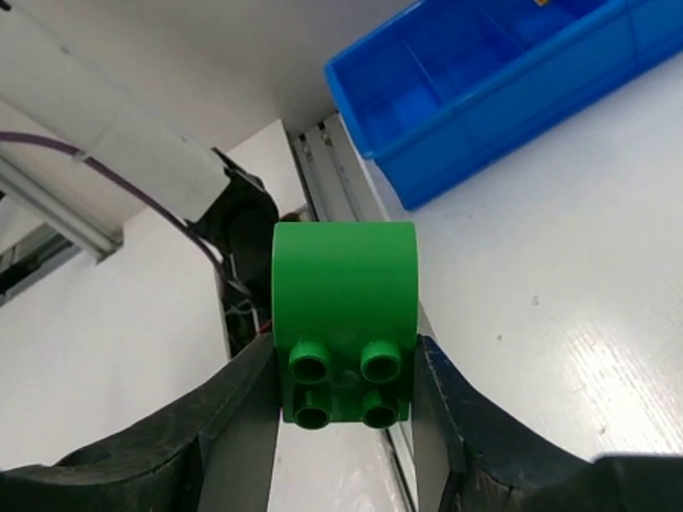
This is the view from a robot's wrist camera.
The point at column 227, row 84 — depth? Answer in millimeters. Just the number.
758
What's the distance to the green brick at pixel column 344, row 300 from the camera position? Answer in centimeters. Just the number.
12.8
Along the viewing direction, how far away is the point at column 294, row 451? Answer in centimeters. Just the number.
48.3
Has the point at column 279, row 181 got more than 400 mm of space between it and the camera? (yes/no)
yes
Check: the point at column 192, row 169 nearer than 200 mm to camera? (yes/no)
no
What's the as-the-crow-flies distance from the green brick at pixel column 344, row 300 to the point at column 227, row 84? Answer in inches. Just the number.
26.9
